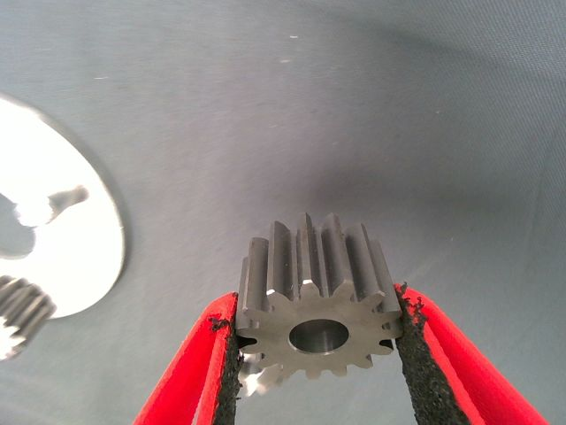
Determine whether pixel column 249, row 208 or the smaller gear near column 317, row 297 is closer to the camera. smaller gear near column 317, row 297
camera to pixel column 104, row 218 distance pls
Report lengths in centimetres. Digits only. 17.5
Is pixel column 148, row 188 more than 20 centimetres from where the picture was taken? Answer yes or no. no
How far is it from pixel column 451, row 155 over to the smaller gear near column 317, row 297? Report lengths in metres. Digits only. 0.125
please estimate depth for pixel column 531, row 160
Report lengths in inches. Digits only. 6.6
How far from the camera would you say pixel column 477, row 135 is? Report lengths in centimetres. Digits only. 16.1
